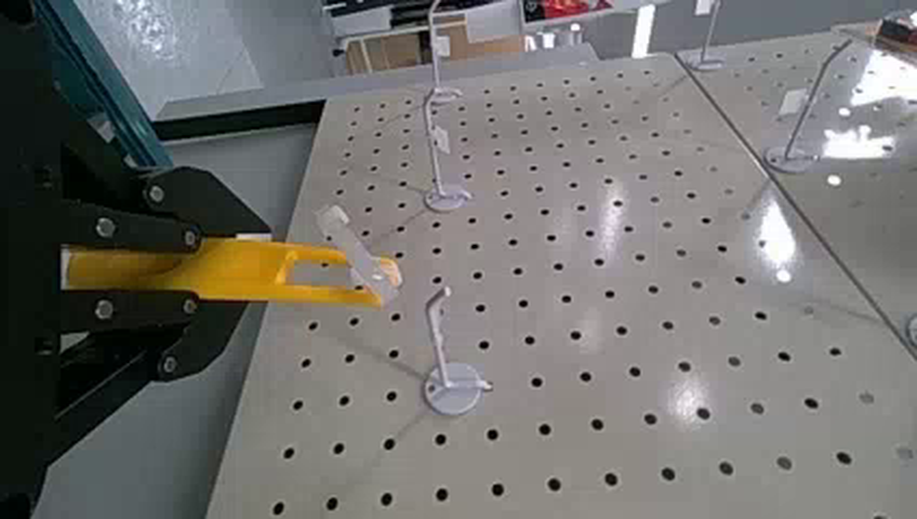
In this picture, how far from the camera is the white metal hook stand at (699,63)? 496 millimeters
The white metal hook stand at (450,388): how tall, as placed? 94 millimeters
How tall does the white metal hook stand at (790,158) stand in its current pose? 26 millimeters
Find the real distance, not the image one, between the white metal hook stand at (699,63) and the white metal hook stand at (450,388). 446 millimeters
